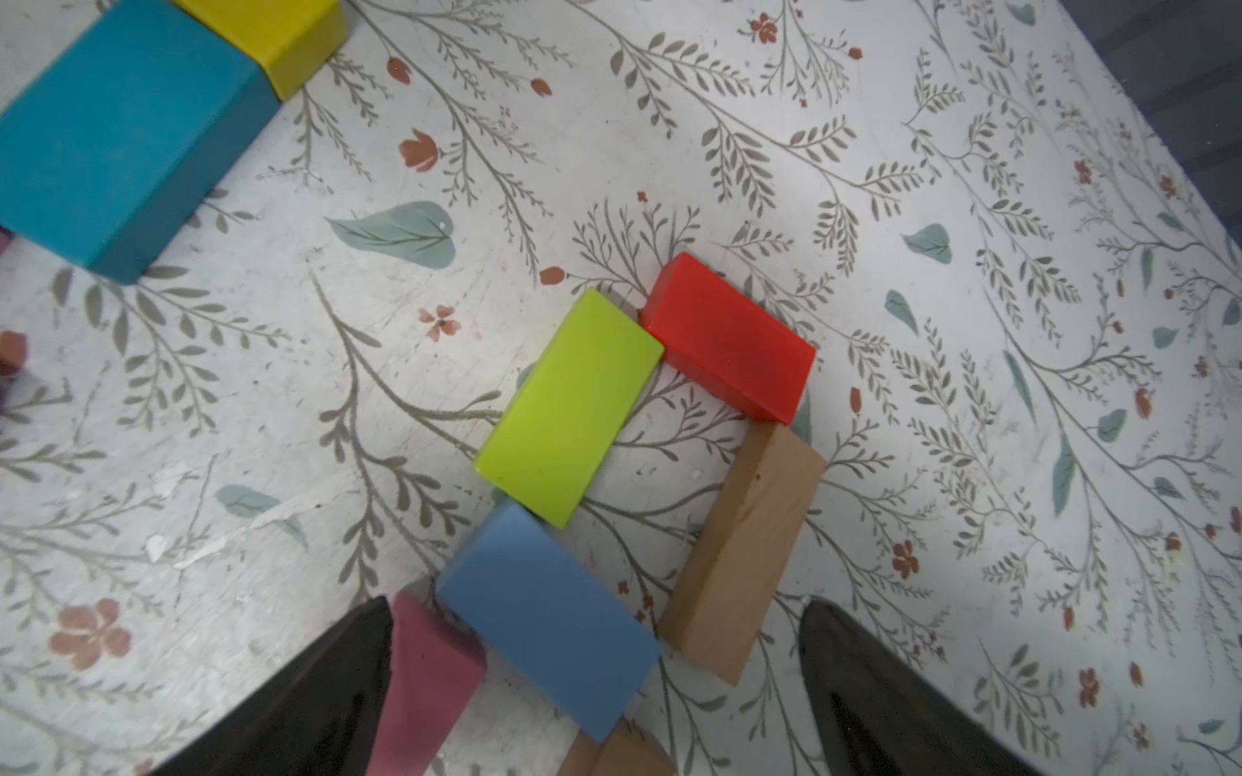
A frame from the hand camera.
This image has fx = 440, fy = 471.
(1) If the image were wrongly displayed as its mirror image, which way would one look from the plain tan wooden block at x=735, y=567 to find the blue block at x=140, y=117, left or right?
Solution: Right
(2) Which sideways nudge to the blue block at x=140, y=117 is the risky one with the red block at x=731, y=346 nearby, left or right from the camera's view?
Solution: Right
